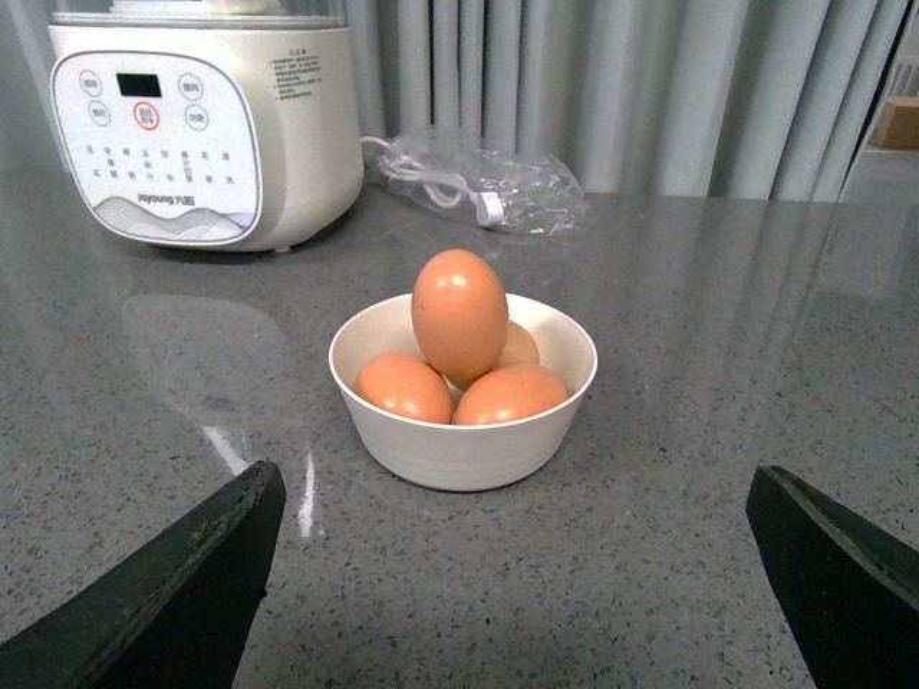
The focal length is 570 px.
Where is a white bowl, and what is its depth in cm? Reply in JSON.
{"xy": [435, 455], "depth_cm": 22.0}
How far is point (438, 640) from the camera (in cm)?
18.6
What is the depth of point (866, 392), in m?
0.31
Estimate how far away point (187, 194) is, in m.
0.41
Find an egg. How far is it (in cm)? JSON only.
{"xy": [397, 381], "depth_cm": 24.4}
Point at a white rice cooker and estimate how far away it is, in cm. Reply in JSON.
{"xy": [206, 114], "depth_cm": 38.0}
